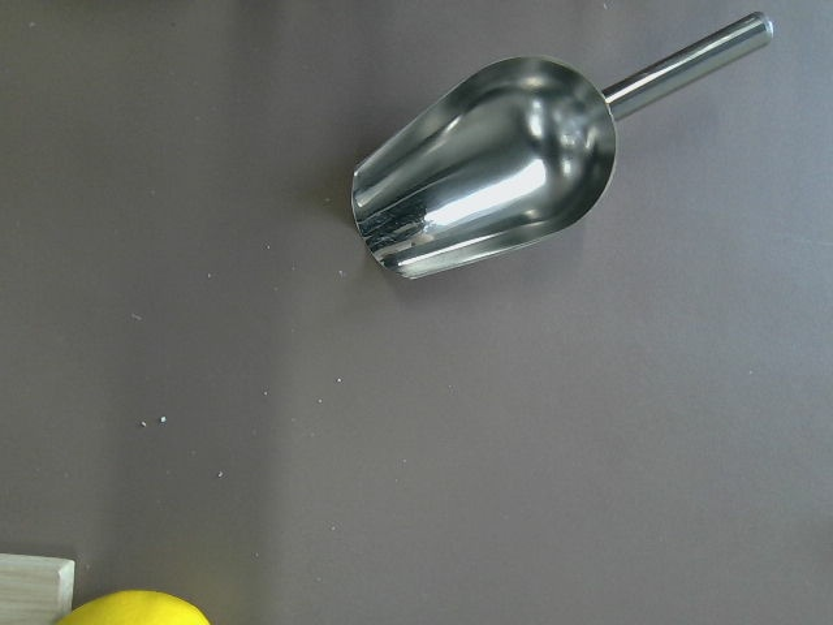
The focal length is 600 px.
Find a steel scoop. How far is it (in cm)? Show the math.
Location: (488, 169)
Edge pixels: (517, 57), (604, 188)
Apparent size = √((604 - 517)² + (188 - 57)²) = 157 px
Actual size ≈ 8.4 cm
Distance = focal length × actual size / apparent size = 600 × 8.4 / 157 = 32.1 cm
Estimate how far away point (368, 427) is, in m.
0.354
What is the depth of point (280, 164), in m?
0.349
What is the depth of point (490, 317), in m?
0.359
